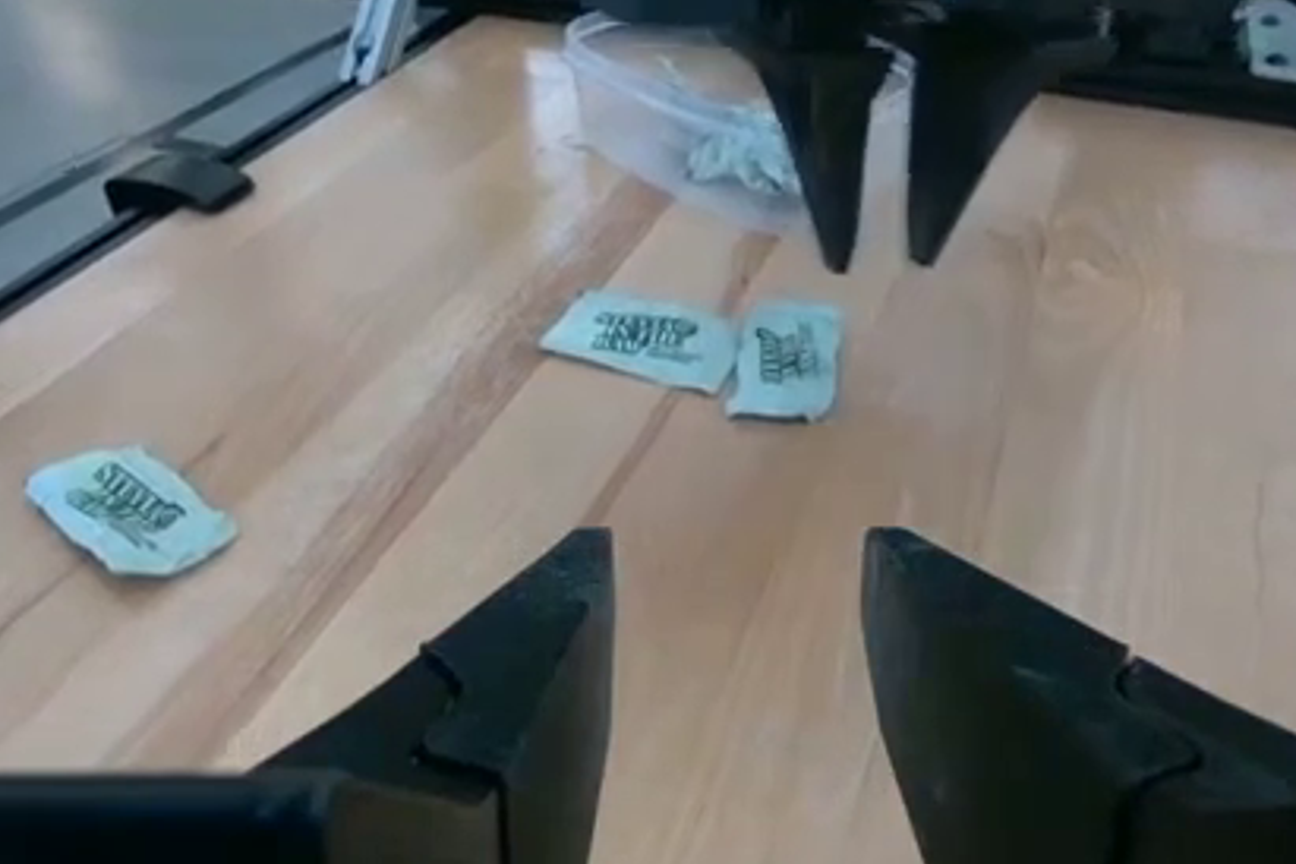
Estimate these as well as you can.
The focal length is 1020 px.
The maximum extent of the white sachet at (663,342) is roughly 0.060 metres.
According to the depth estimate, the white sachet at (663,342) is 0.330 metres from the camera.
